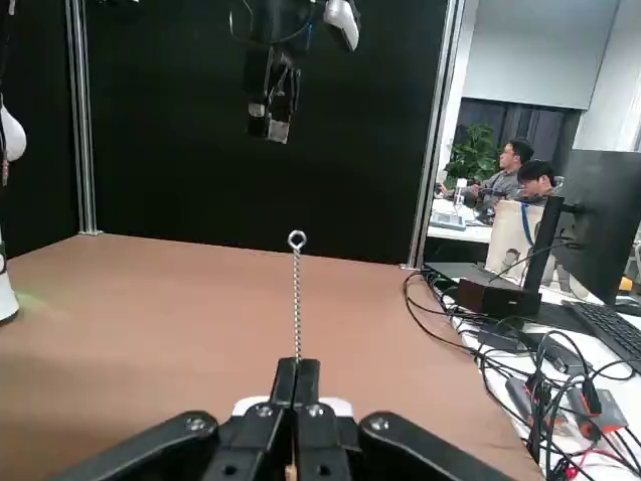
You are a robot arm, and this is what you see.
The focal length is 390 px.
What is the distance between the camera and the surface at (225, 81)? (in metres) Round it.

approx. 1.21 metres

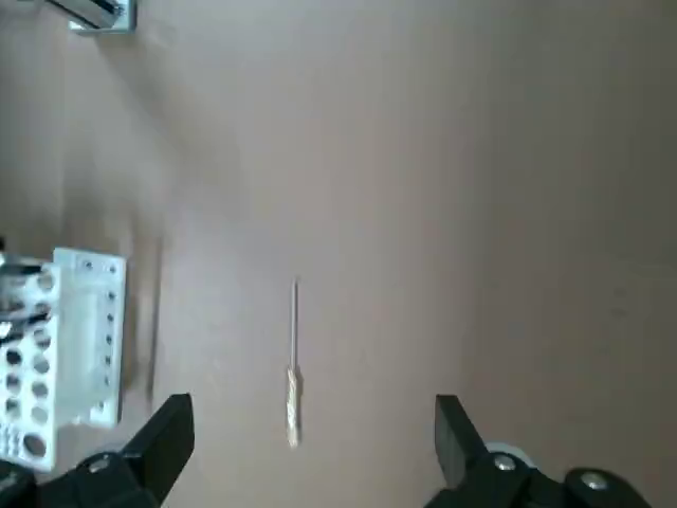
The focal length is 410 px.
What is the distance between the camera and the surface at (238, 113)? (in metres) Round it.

approx. 0.45 metres

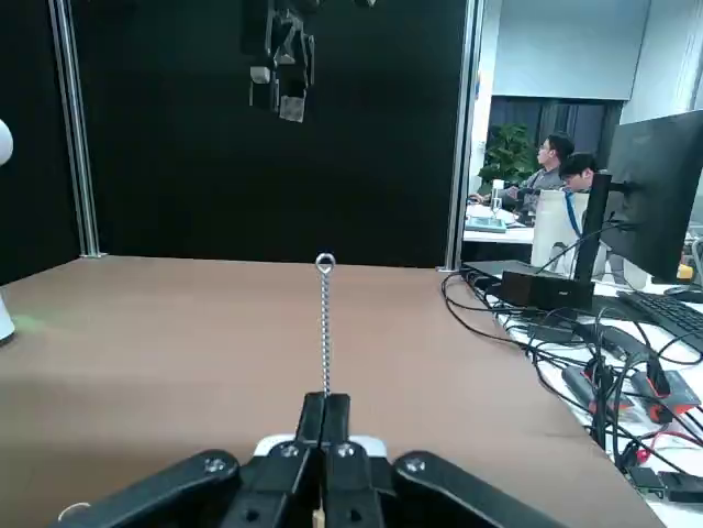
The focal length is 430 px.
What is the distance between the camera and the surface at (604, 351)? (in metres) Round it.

approx. 0.82 metres

